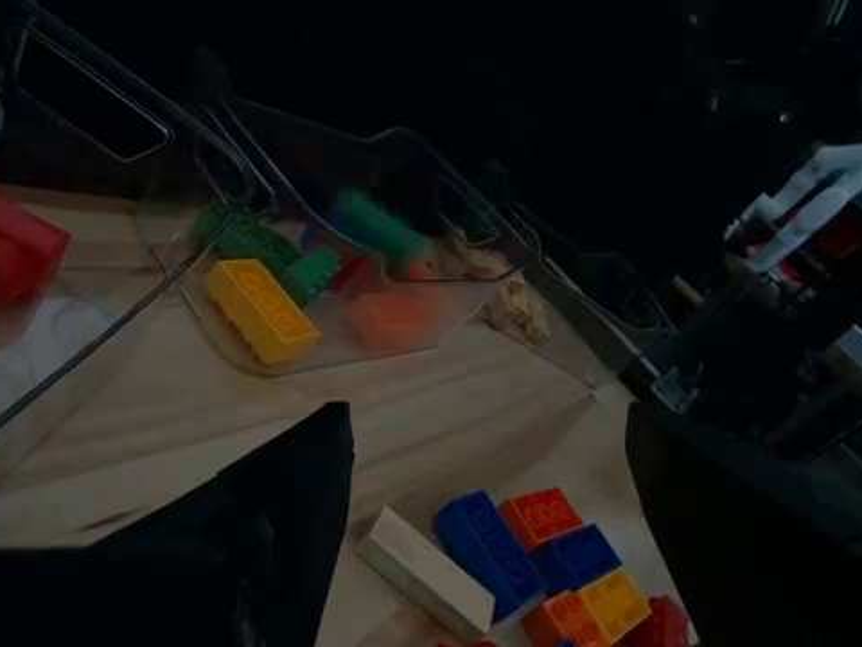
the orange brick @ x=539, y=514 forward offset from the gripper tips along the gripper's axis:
212 mm
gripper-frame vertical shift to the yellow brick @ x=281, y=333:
down by 63 mm
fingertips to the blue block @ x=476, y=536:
239 mm
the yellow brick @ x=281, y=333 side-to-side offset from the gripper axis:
left by 105 mm
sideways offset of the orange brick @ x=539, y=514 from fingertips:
right by 51 mm
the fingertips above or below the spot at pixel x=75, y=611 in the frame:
above
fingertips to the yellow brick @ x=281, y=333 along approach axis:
222 mm
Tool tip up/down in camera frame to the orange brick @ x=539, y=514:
down
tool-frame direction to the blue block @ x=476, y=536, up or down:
down
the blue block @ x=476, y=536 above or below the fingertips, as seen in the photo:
below
